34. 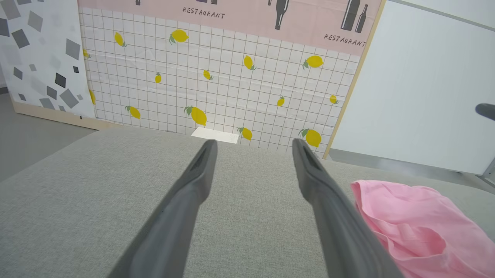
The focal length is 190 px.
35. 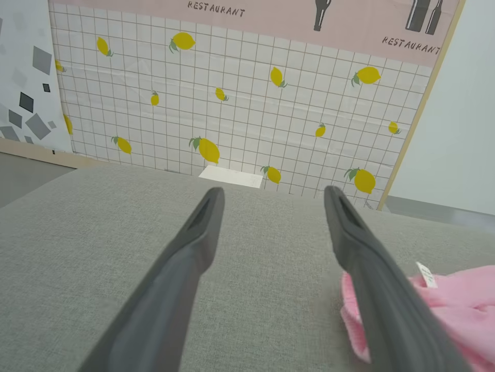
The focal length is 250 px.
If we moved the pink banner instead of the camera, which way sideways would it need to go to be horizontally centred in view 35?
left
